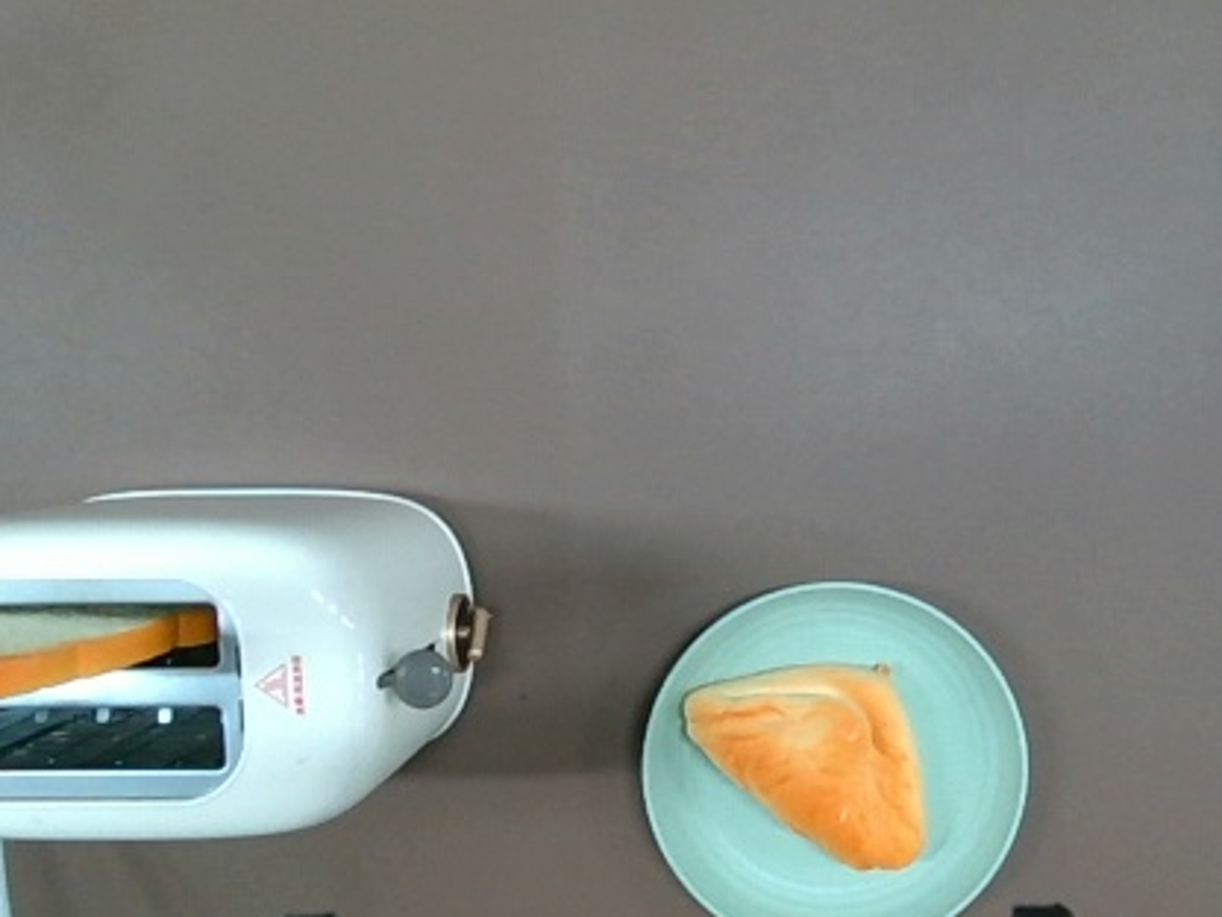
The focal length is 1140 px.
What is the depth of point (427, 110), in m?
0.588
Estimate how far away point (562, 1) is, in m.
0.583
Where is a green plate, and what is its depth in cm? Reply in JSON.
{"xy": [762, 877], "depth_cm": 61.4}
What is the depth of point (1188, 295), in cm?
59.3
